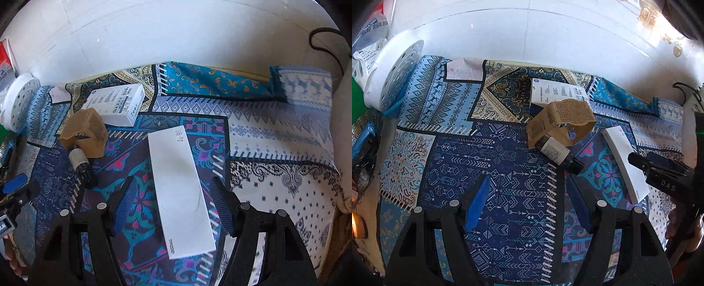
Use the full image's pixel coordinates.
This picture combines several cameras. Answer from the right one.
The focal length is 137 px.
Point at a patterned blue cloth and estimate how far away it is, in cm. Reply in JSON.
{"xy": [493, 167], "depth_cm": 19.6}
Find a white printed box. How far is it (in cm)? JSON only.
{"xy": [557, 92], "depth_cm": 24.2}
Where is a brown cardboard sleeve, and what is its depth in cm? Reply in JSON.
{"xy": [561, 123], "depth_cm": 16.6}
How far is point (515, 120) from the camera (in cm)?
24.1
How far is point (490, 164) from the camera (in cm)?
19.8
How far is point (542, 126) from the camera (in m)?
0.191
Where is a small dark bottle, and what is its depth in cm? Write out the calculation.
Position in the image: (557, 154)
Edges: (539, 139), (581, 170)
Apparent span = √((581 − 539)² + (170 − 139)²) = 52 px
Physical span ≈ 7.6 cm
Distance from the camera = focal length × physical span ÷ apparent span = 137 × 7.6 ÷ 52 = 20.0 cm
